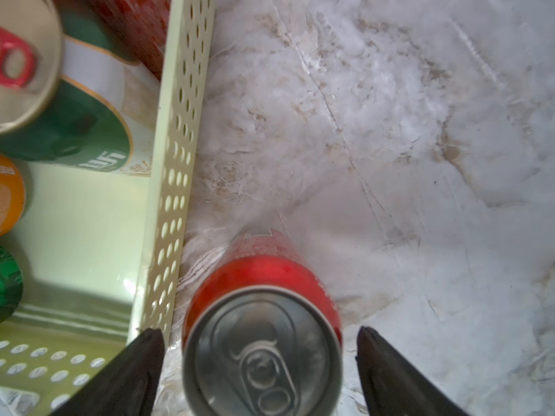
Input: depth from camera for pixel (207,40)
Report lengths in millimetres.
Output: It's about 171 mm away.
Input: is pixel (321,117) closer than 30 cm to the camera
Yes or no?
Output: yes
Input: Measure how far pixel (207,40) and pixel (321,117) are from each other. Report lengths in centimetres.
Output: Roughly 10.3 cm in a straight line.
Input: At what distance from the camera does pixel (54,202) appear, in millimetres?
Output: 178 mm, roughly.
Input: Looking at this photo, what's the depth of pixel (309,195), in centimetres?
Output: Pixel (309,195) sits about 19.4 cm away.
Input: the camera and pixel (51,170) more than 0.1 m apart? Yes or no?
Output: yes
